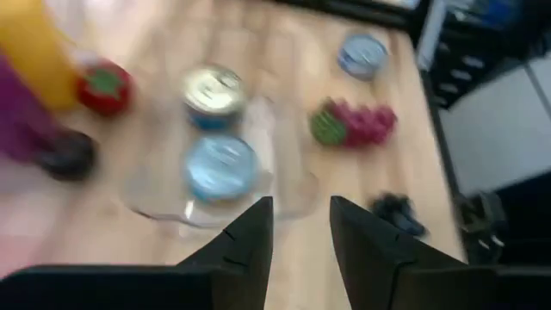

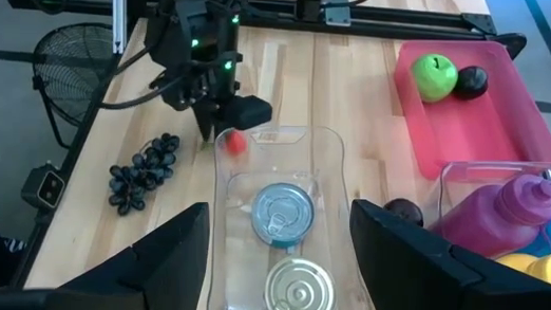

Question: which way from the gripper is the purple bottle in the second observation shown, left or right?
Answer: right

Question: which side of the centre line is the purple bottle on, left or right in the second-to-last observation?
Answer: left

